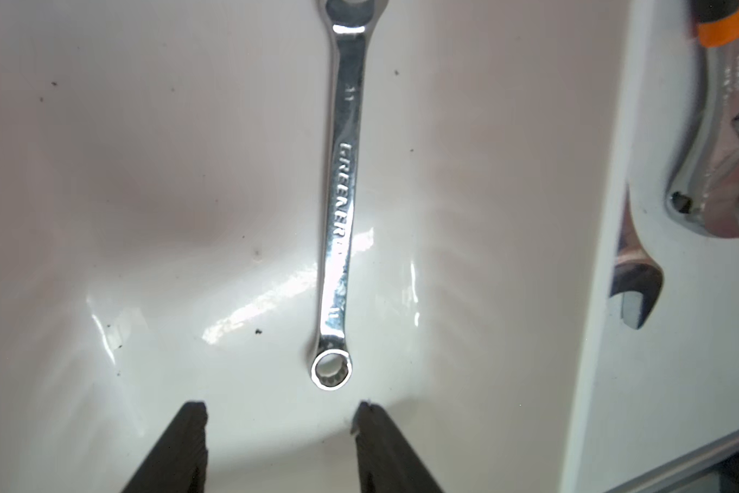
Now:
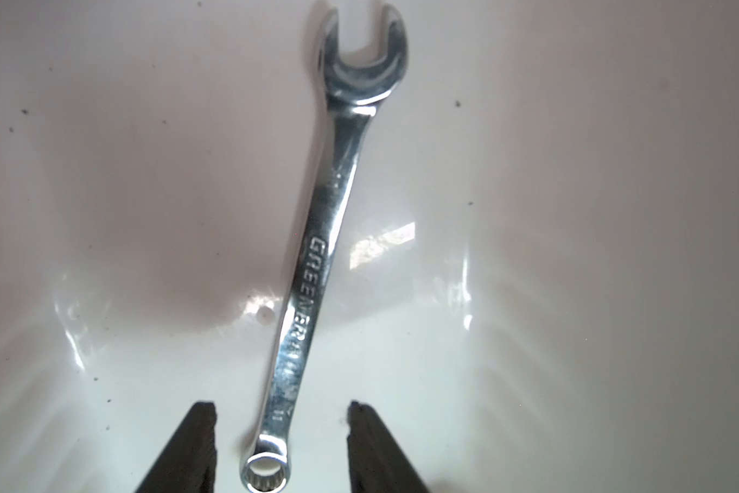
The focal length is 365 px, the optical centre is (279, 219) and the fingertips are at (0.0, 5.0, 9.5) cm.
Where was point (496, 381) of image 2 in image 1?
[449, 299]
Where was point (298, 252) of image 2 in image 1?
[323, 163]
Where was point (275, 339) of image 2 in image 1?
[319, 242]
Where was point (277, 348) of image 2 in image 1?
[324, 249]
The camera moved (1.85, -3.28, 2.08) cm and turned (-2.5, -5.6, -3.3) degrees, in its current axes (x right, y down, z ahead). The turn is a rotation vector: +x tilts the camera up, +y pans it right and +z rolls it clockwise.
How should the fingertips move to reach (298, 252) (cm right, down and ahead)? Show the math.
Same point in image 1: (323, 163)
Lens distortion: small
Without the rotation = (323, 163) rotated by (2.5, 5.6, 3.3) degrees = (364, 149)
Shift in y = 149 − 252 = -103 px
Pixels from centre = 149 − 219 = -70 px
Depth = (focal length × move down − pixels from centre × move ahead) ÷ shift = (365 × (-3.28) − (-70) × 2.08) ÷ (-103) = (-1197.2 − (-145.6)) ÷ (-103) = -1051.6 ÷ (-103) = 10.2 cm
Right of the camera = (x − centre x) × depth ÷ focal length = (298 − 279) × 10.2 ÷ 365 = 0.5 cm
Down from the camera = (y − centre y) × depth ÷ focal length = (252 − 219) × 10.2 ÷ 365 = 0.9 cm
Offset = (right, down, depth) − fingertips = (0.5, 0.9, 10.2) − (0.0, 5.0, 9.5) = (0.5, -4.1, 0.7) cm
Would closing now pinch that exact spot? no
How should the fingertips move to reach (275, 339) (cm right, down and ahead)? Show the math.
Same point in image 1: (319, 242)
Lens distortion: small
Without the rotation = (319, 242) rotated by (2.5, 5.6, 3.3) degrees = (355, 230)
Shift in y = 230 − 339 = -109 px
Pixels from centre = 230 − 219 = 11 px
Depth = (focal length × move down − pixels from centre × move ahead) ÷ shift = (365 × (-3.28) − 11 × 2.08) ÷ (-109) = (-1197.2 − 22.88) ÷ (-109) = -1220.08 ÷ (-109) = 11.2 cm
Right of the camera ≈ -0.1 cm
Down from the camera ≈ 3.4 cm
Offset = (right, down, depth) − fingertips = (-0.1, 3.4, 11.2) − (0.0, 5.0, 9.5) = (-0.1, -1.6, 1.7) cm
Would closing now pinch that exact spot? no
